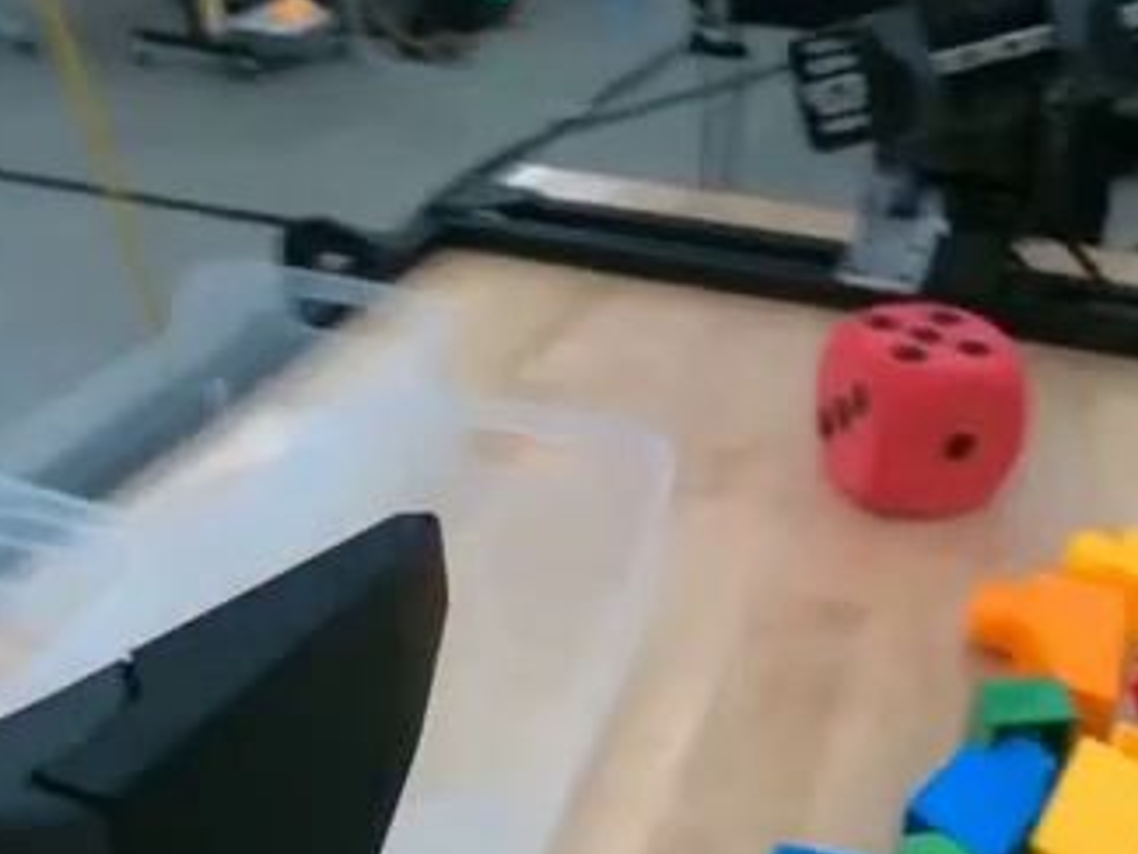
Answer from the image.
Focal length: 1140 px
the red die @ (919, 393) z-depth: 50.7 centimeters
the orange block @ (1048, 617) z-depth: 43.2 centimeters
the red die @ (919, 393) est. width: 9.8 centimeters
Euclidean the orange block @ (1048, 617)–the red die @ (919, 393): 11.7 centimeters
